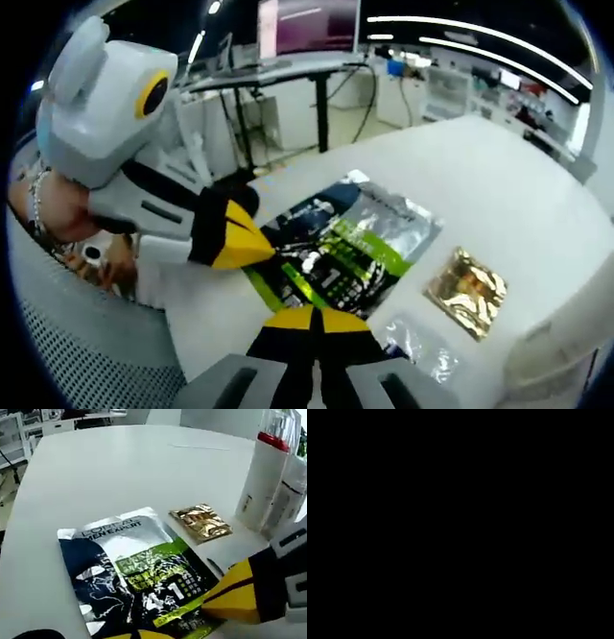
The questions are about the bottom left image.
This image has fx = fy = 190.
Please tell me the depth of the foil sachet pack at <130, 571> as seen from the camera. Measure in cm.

around 15.6 centimeters

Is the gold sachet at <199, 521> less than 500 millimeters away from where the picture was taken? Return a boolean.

true

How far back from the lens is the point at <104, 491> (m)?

around 0.278 meters

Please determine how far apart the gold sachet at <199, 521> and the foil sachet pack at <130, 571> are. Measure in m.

around 0.119 meters

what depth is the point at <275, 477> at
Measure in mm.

around 187 millimeters

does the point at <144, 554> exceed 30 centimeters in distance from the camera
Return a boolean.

false

